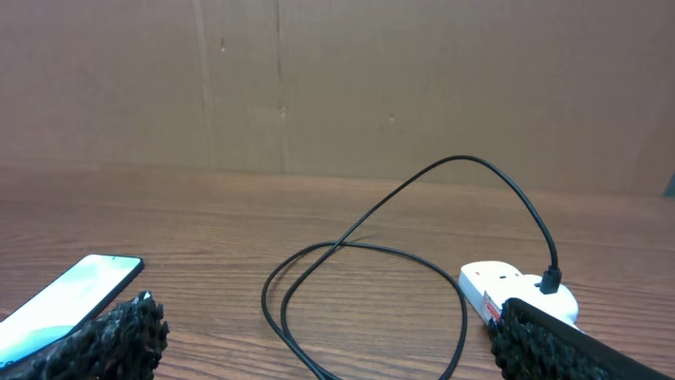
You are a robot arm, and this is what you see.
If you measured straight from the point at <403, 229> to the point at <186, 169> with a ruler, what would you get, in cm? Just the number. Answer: 44.3
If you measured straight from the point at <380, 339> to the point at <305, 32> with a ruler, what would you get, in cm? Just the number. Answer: 46.7
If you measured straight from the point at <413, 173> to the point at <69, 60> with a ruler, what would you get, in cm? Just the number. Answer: 66.6
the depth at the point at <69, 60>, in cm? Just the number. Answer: 62.4
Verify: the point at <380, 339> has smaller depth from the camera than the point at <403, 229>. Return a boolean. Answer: true
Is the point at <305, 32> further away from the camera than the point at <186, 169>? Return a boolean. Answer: false
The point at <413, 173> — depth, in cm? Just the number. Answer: 62.2
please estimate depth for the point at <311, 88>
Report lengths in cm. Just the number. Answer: 58.6
